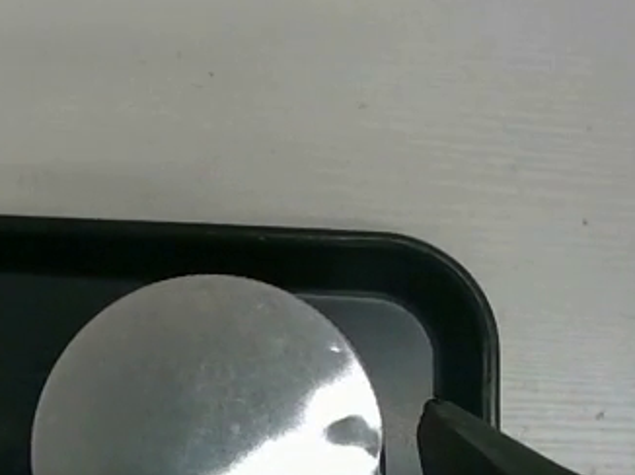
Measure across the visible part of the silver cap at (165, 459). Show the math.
Actual span ≈ 6.3 cm
Edges: (32, 459), (380, 459)
Span in pixels = 380 - 32 = 348 px
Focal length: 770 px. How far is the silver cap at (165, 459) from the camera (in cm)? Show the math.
Distance from the camera = focal length · actual span / span in pixels = 770 · 6.3 / 348 = 13.9 cm
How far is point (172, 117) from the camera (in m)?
0.302
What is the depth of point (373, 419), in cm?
13.8
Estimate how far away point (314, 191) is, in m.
0.291
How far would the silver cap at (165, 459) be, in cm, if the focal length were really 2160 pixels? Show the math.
Distance from the camera = focal length · actual span / span in pixels = 2160 · 6.3 / 348 = 39.1 cm
